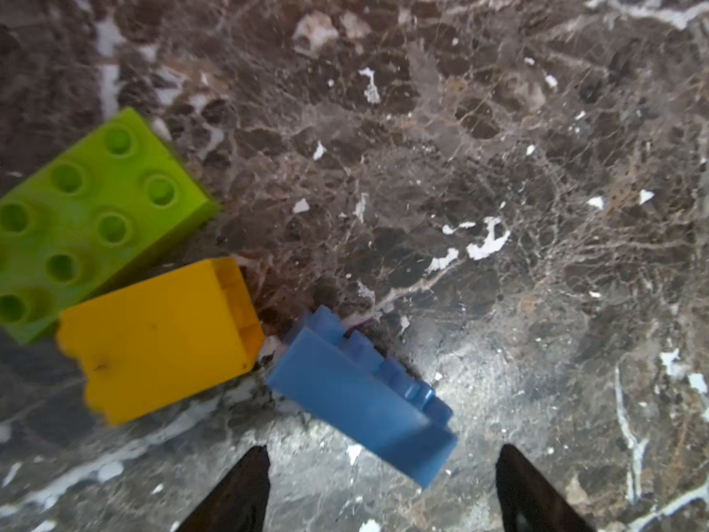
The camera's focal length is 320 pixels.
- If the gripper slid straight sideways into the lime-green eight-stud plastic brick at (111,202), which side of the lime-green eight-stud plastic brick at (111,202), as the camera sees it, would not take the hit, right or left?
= left
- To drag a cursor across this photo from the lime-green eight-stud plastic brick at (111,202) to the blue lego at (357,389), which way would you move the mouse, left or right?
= right
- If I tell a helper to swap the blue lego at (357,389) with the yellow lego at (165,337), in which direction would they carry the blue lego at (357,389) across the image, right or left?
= left
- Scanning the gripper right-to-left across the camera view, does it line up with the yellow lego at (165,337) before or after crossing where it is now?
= after
